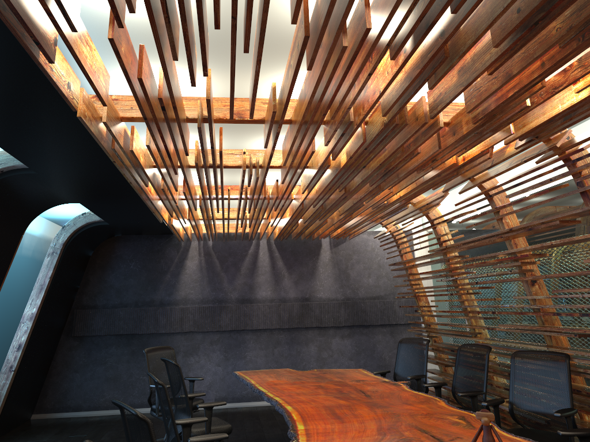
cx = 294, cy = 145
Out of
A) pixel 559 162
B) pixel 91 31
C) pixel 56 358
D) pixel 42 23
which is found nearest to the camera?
pixel 42 23

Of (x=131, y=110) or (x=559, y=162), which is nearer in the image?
(x=131, y=110)

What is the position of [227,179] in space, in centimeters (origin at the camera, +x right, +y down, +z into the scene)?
(-102, 53, 772)

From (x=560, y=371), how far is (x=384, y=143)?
104 inches

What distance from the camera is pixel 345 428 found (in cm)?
378

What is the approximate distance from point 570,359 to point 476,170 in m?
1.87

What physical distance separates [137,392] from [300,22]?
849 cm

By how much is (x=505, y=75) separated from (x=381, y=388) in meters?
3.95

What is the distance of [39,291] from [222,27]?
20.0ft

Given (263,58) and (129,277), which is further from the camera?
(129,277)

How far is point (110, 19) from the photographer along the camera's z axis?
7.71 ft

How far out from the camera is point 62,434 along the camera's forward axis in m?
7.35

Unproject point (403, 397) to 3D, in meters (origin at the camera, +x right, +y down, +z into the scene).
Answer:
(1.05, 2.45, 4.89)

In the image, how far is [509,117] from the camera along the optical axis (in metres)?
3.52

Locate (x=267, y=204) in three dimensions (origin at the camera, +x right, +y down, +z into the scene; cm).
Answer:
(-35, 74, 633)

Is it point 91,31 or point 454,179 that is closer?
point 91,31

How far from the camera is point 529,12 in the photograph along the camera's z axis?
224 centimetres

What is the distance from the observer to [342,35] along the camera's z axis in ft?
8.16

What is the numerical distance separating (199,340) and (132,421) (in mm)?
6842

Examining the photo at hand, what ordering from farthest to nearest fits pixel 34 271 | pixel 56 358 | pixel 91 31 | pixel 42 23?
pixel 34 271
pixel 56 358
pixel 91 31
pixel 42 23

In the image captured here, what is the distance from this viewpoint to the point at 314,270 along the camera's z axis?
985 cm

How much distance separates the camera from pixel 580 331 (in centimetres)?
430

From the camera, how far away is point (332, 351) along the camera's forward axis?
9.44 meters
